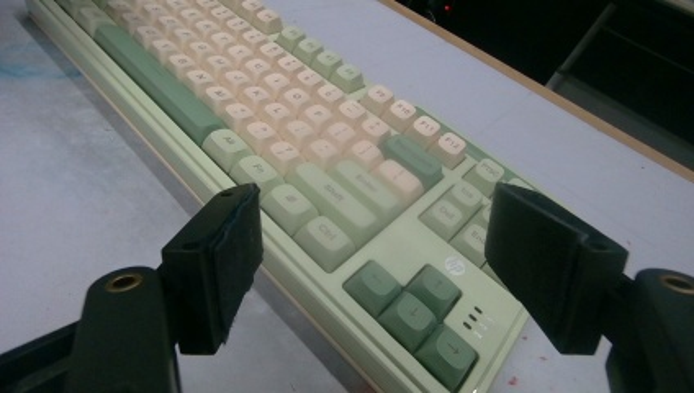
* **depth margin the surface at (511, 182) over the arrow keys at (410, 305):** 5.7 cm
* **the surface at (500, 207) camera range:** 9.5 cm
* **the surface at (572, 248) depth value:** 7.2 cm
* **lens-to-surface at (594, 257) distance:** 6.8 cm
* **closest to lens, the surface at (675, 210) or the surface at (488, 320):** the surface at (488, 320)
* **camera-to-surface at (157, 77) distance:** 19.7 cm
